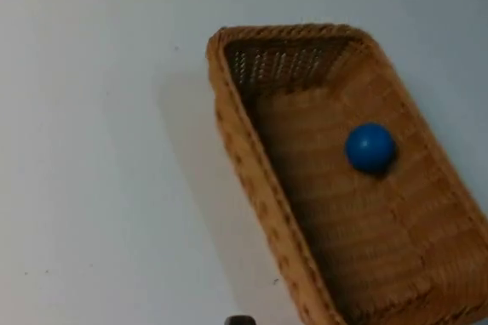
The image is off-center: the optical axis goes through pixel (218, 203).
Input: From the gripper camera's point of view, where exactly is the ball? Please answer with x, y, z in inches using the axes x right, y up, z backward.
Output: (5.6, 2.1, -19.3)
